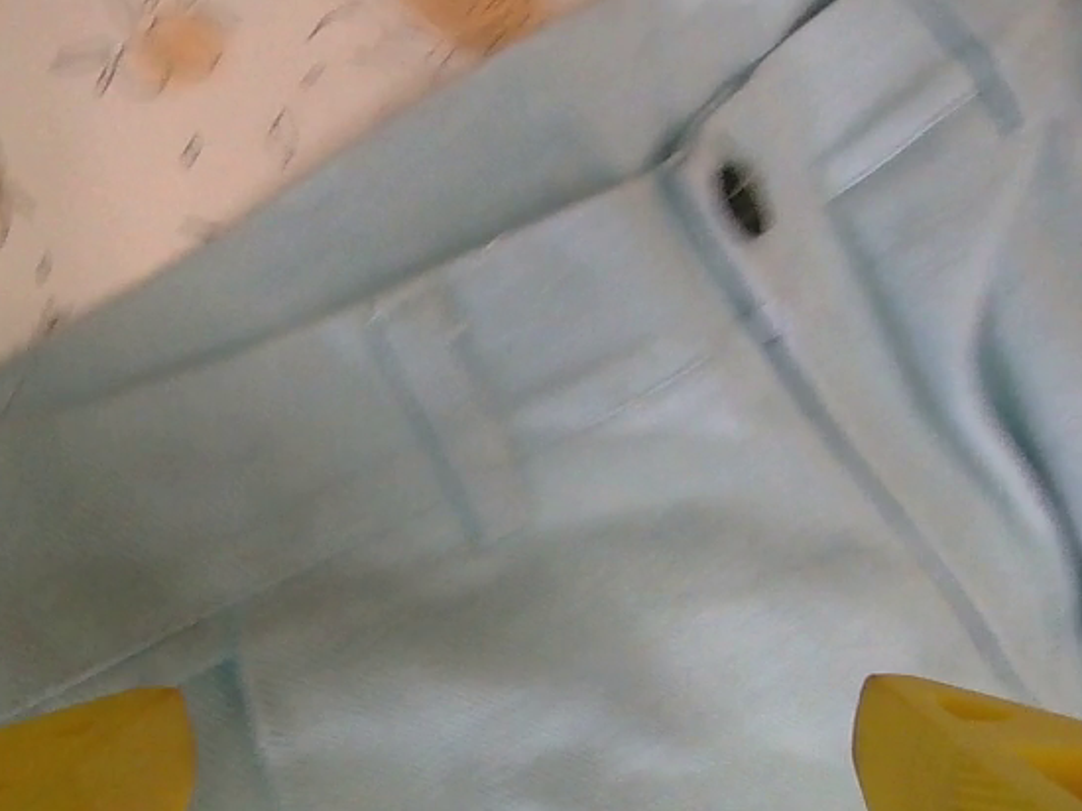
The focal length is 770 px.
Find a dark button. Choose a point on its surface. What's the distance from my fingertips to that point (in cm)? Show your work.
Where the fingertips would meet: pixel (519, 718), depth ~ 9.4 cm
Dark button: pixel (740, 197), depth ~ 19.4 cm
Forward = object depth - fingertip depth = 19.4 - 9.4 = 10.0 cm
Right of the fingertips ~ 5.8 cm
Down from the fingertips ~ -9.6 cm
Distance = sqrt(forward**2 + right**2 + down**2) = sqrt(10.0**2 + 5.8**2 + (-9.6)**2) = 15.0 cm
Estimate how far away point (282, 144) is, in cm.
14.9
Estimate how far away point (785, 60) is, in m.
0.205
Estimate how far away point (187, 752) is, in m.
0.094
